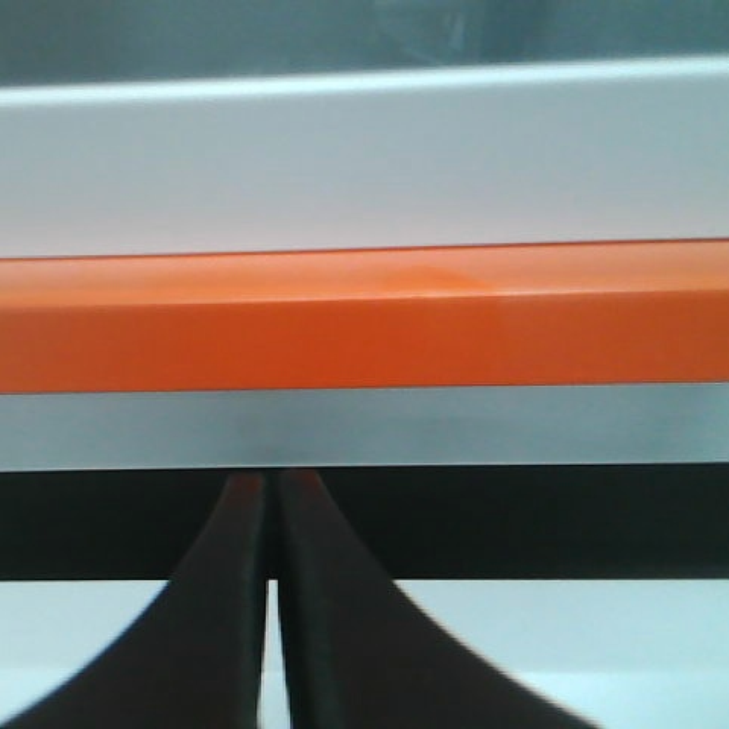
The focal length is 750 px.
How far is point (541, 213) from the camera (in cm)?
15.8
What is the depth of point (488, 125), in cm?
15.0
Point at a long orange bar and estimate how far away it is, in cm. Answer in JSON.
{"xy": [585, 312], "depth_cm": 14.6}
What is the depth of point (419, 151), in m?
0.153
